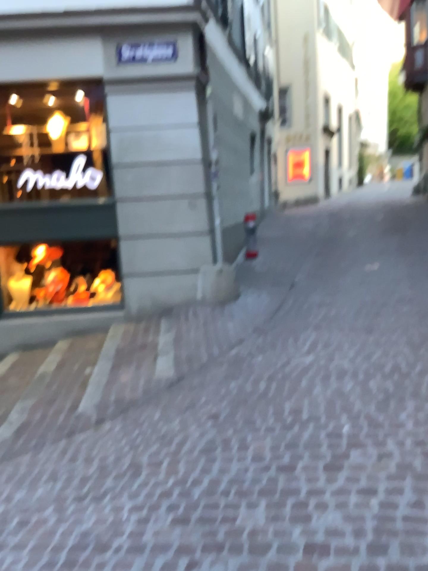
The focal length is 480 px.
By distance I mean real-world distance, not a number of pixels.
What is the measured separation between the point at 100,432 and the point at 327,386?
1.68 meters

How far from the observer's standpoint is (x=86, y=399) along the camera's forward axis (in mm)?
4086

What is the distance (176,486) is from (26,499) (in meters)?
0.87

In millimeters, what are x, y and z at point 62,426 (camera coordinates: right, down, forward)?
(-1156, 1126, 3686)

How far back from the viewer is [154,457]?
289 cm

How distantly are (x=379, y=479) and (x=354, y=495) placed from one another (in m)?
0.17

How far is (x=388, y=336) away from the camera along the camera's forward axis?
430 centimetres

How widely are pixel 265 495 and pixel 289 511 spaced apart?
0.58 feet

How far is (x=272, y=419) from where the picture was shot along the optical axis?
10.2 ft

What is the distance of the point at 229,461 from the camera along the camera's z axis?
2.67 meters

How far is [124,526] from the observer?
2.26m

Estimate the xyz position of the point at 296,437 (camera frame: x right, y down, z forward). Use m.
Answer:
(0.49, 0.93, 2.82)

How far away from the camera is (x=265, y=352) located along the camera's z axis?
14.6 ft

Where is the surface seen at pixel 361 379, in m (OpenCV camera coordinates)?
(1.09, 0.73, 3.52)

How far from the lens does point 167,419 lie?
3.44 meters

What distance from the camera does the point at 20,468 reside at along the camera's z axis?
3.12 meters
